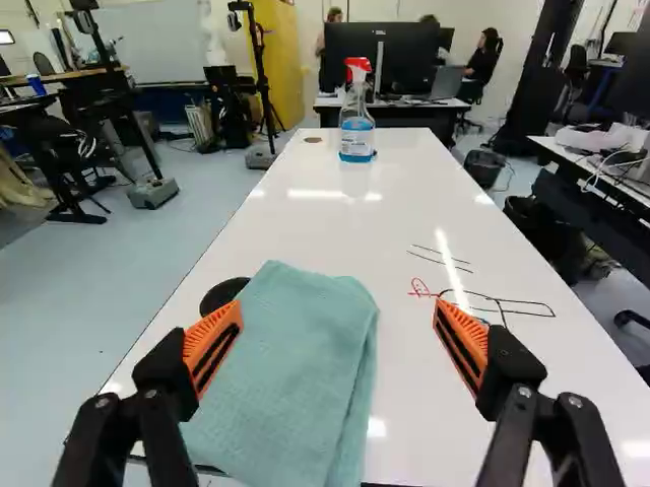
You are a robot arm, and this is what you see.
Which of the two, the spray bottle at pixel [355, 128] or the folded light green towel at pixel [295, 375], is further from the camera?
spray bottle
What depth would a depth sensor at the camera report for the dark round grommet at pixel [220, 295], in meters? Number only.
0.33
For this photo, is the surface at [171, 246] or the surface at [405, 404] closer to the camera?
surface at [405, 404]
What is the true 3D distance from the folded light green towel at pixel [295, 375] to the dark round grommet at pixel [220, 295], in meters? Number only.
0.16
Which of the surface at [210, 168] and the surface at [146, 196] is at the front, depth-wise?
surface at [146, 196]
